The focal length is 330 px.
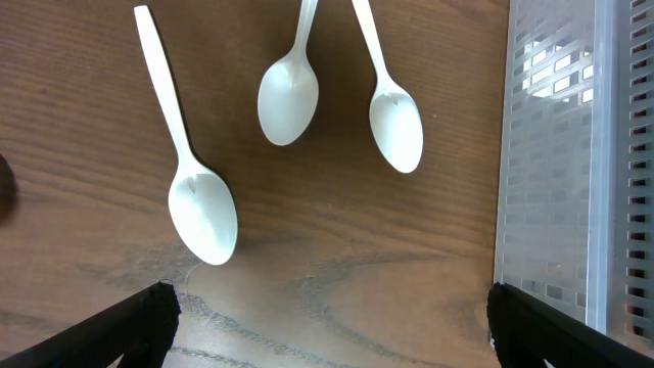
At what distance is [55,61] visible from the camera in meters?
0.20

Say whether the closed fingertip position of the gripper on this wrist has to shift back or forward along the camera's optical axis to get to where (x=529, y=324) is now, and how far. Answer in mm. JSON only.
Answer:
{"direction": "back", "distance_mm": 21}

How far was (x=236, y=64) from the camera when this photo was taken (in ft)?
0.71

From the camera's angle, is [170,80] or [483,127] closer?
[170,80]

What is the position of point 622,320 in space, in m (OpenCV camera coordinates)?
(0.142, 0.066, 0.160)

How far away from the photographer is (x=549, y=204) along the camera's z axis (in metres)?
0.20

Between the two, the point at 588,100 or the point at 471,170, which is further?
the point at 471,170

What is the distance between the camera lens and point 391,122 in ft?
0.75

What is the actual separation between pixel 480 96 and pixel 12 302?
0.33 meters

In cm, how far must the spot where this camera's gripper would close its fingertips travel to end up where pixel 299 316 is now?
12.9

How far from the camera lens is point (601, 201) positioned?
0.16 meters

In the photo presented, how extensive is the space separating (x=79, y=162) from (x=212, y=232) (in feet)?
0.29

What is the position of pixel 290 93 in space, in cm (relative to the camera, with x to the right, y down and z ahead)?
(-2.5, -5.8, 21.0)

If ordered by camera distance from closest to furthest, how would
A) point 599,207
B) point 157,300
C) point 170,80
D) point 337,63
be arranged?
point 157,300 → point 599,207 → point 170,80 → point 337,63

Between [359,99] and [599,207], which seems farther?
[359,99]

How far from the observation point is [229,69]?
0.22m

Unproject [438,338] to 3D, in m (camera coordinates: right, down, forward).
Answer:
(0.075, 0.107, 0.229)

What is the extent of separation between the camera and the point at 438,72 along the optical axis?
0.25 metres

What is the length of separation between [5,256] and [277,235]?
0.496 ft

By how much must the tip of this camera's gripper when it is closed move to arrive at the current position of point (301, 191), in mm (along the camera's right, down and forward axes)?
(-17, -29, 124)

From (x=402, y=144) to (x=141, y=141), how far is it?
0.17 m

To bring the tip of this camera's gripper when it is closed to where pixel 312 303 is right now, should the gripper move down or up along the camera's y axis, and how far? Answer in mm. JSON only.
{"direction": "down", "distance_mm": 43}

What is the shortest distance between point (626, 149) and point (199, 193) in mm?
235

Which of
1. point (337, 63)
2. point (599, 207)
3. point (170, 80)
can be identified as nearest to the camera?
point (599, 207)

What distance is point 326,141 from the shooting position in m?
0.22

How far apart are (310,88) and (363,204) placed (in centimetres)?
8.5

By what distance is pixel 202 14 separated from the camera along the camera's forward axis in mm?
216
